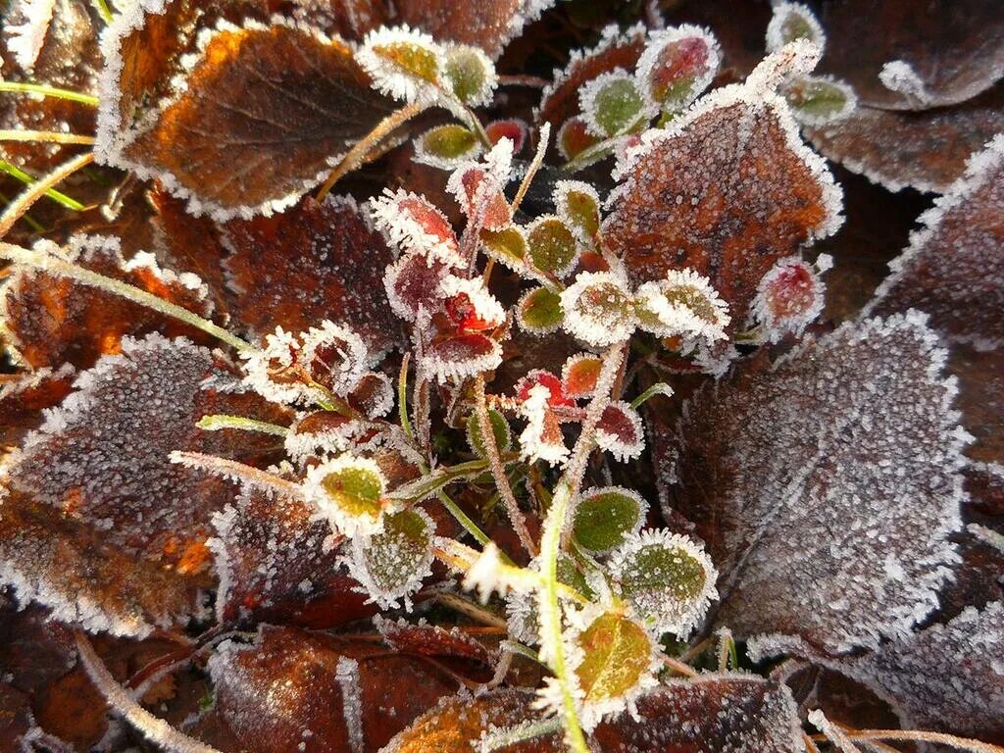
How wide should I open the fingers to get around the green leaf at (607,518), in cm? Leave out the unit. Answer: 0.9
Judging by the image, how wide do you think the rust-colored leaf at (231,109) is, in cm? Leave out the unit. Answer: 3.0
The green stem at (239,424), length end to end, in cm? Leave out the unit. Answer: 1.2
